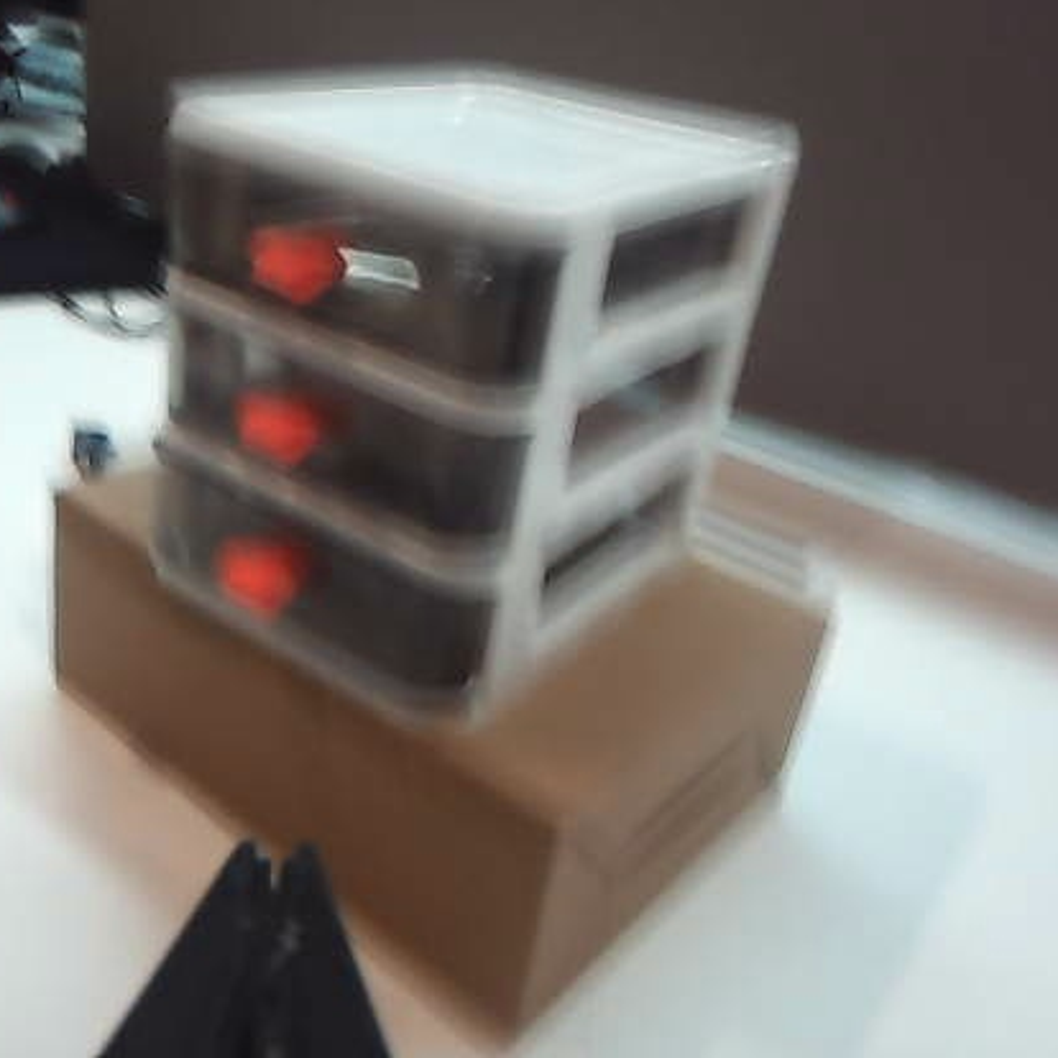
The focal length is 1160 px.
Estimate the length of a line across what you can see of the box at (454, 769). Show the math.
Real span ≈ 23.2 cm
Edges: (103, 714), (734, 813)
Span in the image = √((734 − 103)² + (813 − 714)²) = 639 px
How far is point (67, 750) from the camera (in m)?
0.435
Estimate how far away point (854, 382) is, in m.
0.697
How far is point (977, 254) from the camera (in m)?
0.633
